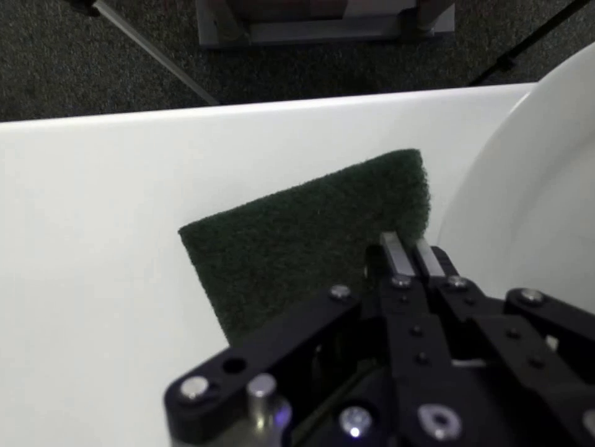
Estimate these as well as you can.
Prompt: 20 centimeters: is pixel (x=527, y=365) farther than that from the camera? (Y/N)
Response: N

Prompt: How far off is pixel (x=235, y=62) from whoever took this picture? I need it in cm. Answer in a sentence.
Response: Pixel (x=235, y=62) appears at a camera distance of 104.2 centimeters.

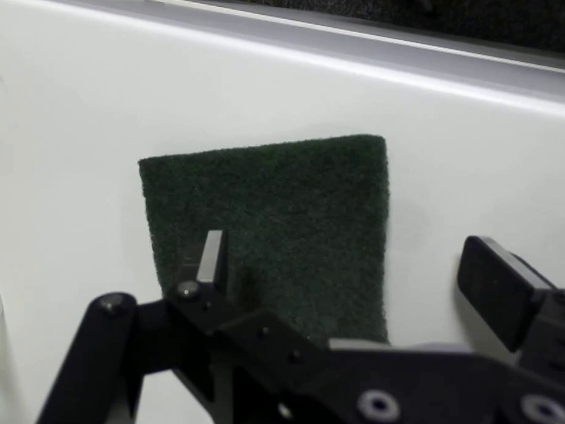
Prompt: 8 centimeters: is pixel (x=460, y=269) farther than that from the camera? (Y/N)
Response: Y

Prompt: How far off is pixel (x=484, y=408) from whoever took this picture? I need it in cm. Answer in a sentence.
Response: Pixel (x=484, y=408) appears at a camera distance of 7.7 centimeters.

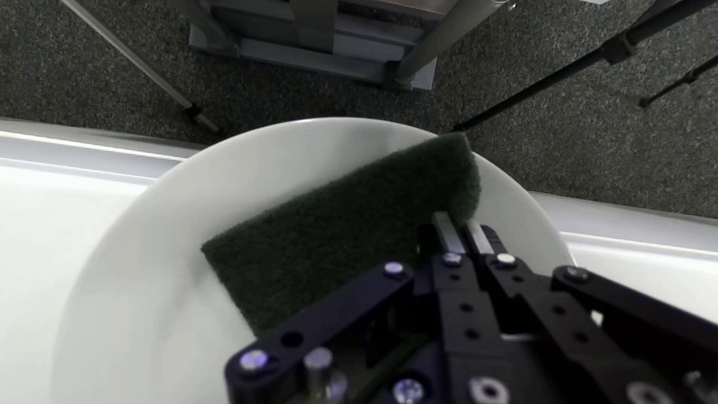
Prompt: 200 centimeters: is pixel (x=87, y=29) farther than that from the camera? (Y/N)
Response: N

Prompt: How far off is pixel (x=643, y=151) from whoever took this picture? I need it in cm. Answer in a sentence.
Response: Pixel (x=643, y=151) appears at a camera distance of 114.5 centimeters.

